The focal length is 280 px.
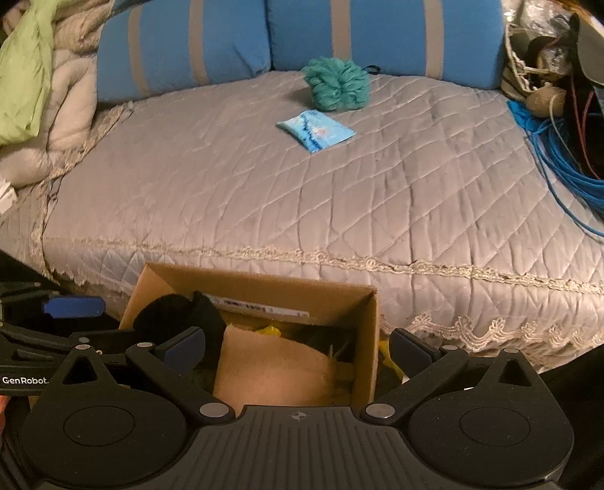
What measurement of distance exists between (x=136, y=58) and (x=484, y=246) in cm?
95.7

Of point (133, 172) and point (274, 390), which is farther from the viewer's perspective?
point (133, 172)

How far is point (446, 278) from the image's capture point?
278 millimetres

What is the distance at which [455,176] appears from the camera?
0.329 meters

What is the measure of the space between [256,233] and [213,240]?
0.056 m

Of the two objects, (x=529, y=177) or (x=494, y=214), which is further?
(x=529, y=177)

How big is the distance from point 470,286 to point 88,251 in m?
0.570

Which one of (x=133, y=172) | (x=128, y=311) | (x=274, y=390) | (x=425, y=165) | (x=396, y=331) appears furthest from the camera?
(x=133, y=172)

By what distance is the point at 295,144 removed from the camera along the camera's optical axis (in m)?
0.416

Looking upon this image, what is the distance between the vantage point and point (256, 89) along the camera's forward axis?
57.3cm

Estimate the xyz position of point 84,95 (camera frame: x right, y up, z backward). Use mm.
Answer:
(-665, 519, -572)

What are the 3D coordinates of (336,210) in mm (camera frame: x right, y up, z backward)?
(44, 60, -326)

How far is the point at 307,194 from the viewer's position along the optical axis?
0.346 m

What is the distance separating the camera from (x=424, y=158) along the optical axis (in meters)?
0.355

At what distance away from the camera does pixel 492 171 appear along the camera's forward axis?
0.329 m

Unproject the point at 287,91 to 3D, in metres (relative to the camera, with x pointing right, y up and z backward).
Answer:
(-0.023, 0.384, -0.555)

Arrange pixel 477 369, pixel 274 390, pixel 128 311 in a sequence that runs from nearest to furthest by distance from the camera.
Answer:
pixel 477 369 < pixel 274 390 < pixel 128 311

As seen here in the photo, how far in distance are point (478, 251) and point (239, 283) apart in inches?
10.34

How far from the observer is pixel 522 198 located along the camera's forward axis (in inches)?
11.69

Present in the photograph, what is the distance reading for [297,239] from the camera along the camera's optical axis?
32.2cm

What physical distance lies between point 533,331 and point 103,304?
0.480 metres

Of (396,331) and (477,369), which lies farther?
(396,331)

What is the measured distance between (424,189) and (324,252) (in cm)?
15.4
